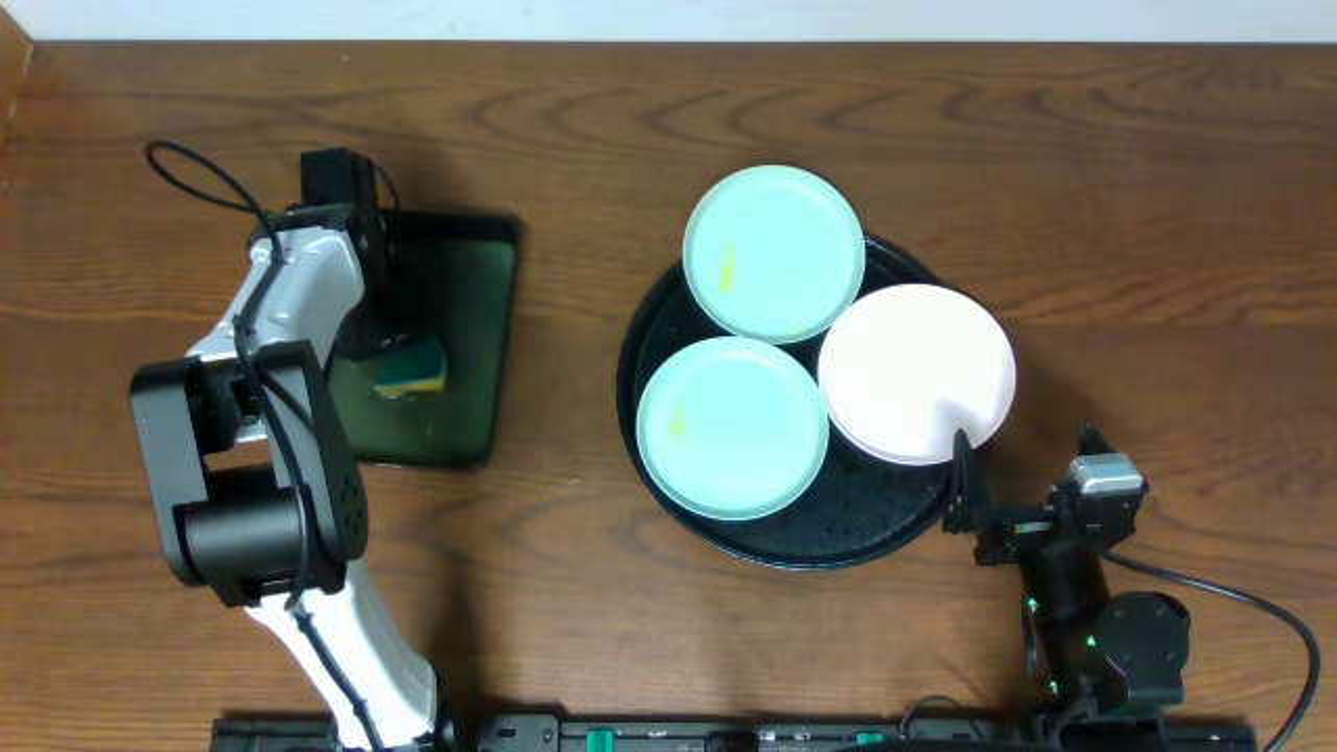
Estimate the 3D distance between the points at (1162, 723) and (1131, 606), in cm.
11.0
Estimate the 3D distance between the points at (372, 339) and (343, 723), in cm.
34.7
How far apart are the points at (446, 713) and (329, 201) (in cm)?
40.3
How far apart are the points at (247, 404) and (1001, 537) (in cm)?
50.9
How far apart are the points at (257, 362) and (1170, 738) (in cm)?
61.9
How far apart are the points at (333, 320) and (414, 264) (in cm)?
25.0
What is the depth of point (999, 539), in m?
0.691
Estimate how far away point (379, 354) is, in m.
0.879
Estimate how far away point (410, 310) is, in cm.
85.0
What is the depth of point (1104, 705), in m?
0.613
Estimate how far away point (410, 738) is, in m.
0.661
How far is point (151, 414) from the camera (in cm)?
49.2
